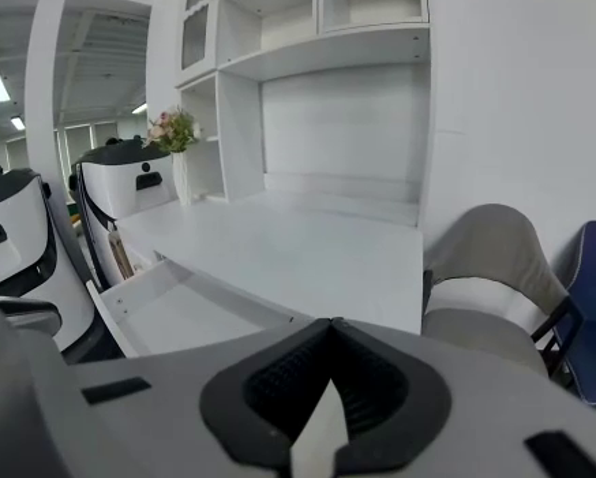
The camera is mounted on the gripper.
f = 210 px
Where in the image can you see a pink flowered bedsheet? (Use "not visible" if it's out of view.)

not visible

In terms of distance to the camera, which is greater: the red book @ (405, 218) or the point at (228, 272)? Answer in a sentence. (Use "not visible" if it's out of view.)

not visible

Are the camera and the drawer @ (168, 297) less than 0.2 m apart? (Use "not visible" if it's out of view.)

No

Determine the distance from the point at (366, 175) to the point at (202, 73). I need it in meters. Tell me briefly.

~0.751 m

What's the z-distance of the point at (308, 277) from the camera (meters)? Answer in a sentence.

It's roughly 0.347 m from the lens.

